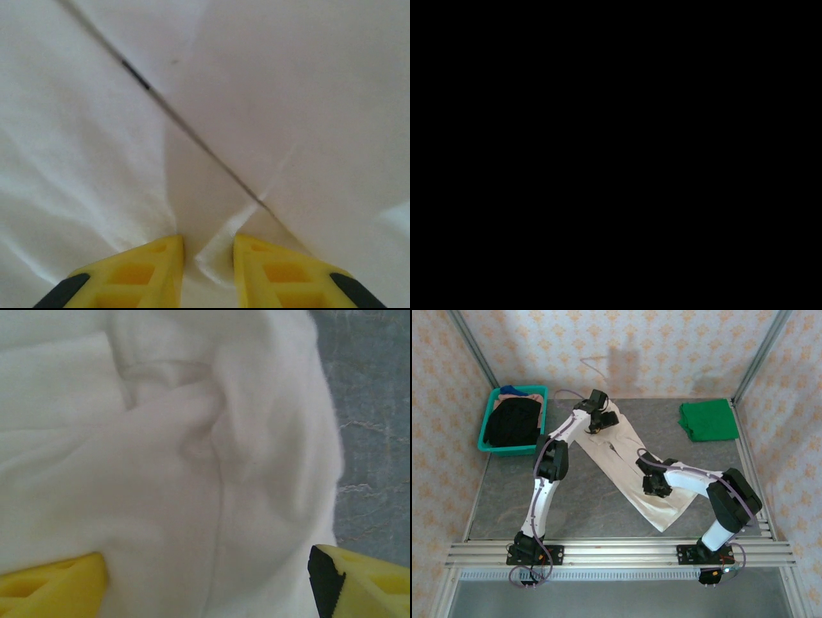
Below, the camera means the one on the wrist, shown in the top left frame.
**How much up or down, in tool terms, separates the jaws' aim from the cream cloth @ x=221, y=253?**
4 mm down in the tool frame.

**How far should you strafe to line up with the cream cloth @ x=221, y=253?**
Best guess: 5 mm right.

